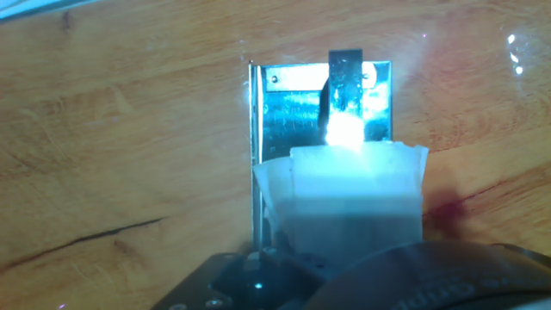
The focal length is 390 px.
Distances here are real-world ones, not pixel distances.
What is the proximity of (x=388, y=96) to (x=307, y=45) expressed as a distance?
0.231ft

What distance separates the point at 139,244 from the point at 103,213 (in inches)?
1.37

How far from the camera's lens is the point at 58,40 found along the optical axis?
287 mm

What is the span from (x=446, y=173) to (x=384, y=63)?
0.304 feet

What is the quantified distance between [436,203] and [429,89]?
0.277ft

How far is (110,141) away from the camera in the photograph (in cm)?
28.6

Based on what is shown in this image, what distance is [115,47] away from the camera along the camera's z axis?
11.30 inches

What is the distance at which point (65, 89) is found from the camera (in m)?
0.286

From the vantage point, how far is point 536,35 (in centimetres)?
28.8

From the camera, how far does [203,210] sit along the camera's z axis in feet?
0.938

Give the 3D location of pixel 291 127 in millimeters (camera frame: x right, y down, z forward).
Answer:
(8, -22, 282)

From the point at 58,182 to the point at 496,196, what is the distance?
32.0 cm

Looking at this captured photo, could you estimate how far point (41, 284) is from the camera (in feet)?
0.933

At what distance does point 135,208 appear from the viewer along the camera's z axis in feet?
0.937

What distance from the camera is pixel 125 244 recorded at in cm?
28.5

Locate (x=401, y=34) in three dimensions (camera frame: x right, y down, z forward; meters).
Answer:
(0.089, -0.090, 0.288)

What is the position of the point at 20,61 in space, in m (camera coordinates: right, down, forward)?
(-0.191, -0.070, 0.286)

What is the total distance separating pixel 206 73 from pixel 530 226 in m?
0.263
